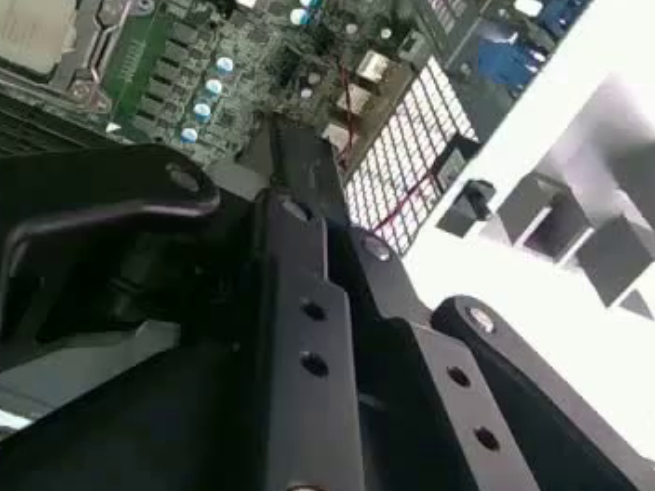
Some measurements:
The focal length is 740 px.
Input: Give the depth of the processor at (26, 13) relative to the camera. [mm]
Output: 314 mm
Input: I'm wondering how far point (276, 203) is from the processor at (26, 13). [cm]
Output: 24.9 cm
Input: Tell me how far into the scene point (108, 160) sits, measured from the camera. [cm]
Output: 10.8 cm
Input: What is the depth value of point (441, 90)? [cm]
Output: 28.7 cm
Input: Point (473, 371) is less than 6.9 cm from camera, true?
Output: No
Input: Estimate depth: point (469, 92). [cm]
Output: 26.3 cm
